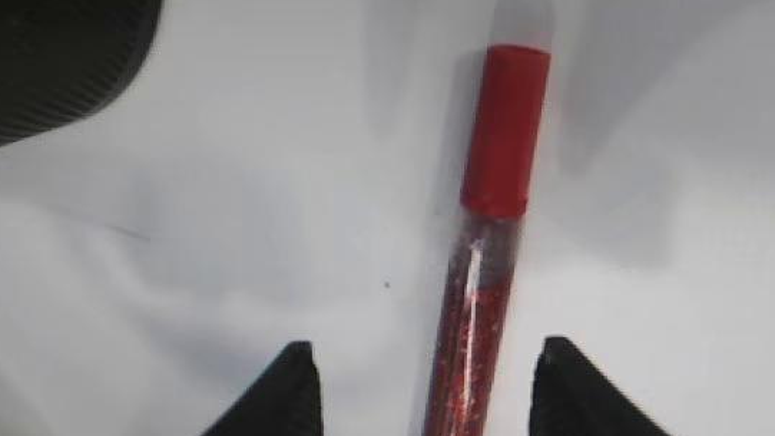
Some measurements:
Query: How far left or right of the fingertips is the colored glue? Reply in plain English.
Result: About 14 mm to the right.
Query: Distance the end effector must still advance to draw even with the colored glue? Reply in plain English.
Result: 29 mm.
